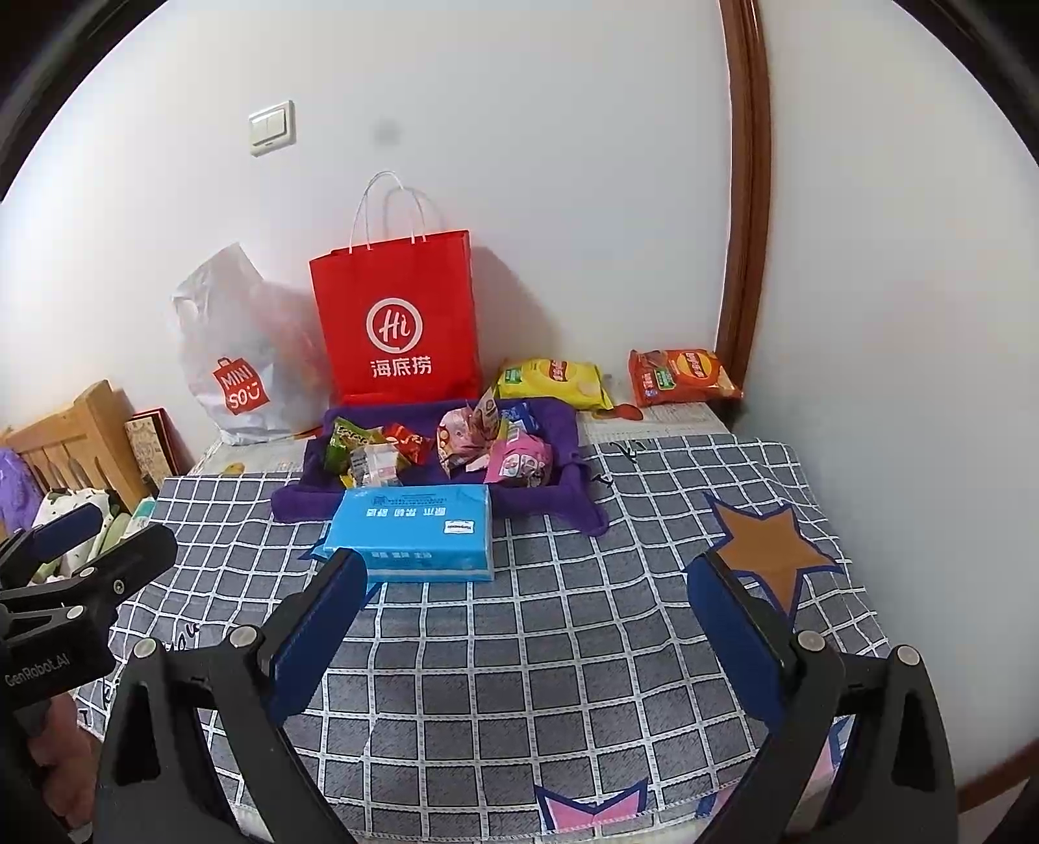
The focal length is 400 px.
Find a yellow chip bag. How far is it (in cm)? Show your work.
Position in the image: (539, 376)
Edges: (499, 377), (603, 388)
Size in the image = sqrt((603 - 499)**2 + (388 - 377)**2) = 105 px
Real size ~ 16.6 cm
Depth = focal length * real size / size in the image = 400 * 16.6 / 105 = 63.2 cm
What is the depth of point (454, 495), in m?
0.381
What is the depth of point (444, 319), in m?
0.535
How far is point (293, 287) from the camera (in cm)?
57.4
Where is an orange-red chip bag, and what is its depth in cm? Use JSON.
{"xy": [665, 376], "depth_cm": 64.4}
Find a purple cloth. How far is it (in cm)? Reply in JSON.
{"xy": [308, 499], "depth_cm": 40.8}
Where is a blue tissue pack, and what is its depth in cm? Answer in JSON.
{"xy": [413, 534], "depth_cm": 34.2}
